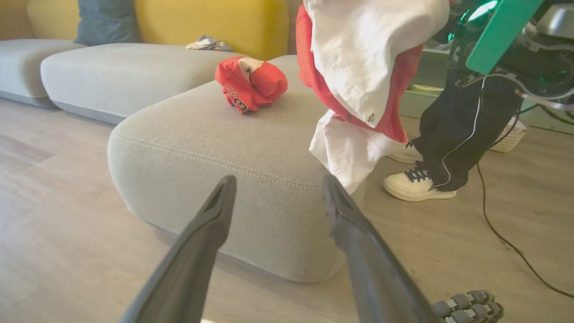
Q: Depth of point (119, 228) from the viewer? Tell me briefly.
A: Point (119, 228) has a depth from the camera of 65.6 cm.
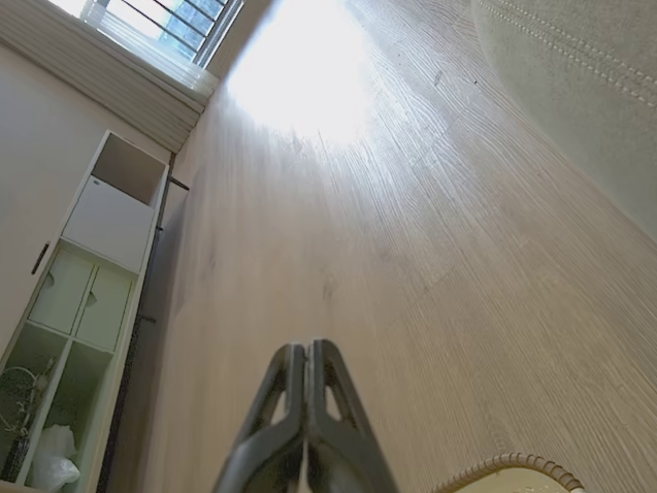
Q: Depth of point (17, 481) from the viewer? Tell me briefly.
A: Point (17, 481) has a depth from the camera of 118.1 cm.
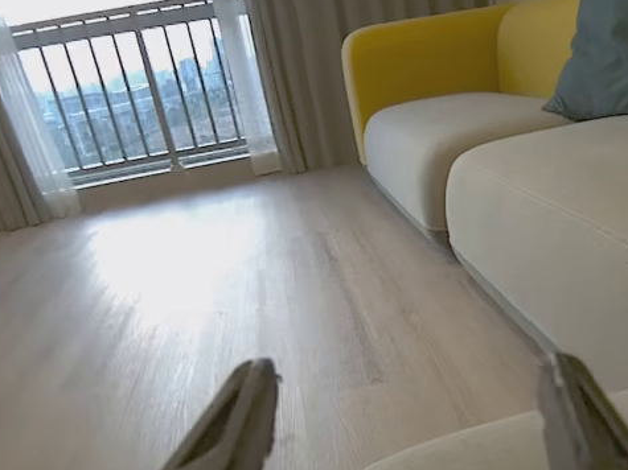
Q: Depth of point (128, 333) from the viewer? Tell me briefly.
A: Point (128, 333) has a depth from the camera of 181.0 cm.
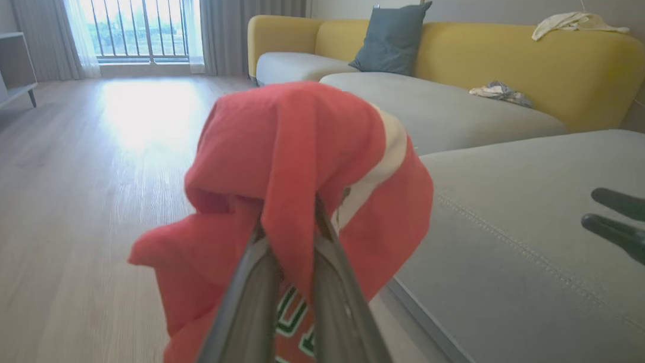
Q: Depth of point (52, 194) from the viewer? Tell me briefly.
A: Point (52, 194) has a depth from the camera of 100.5 cm.
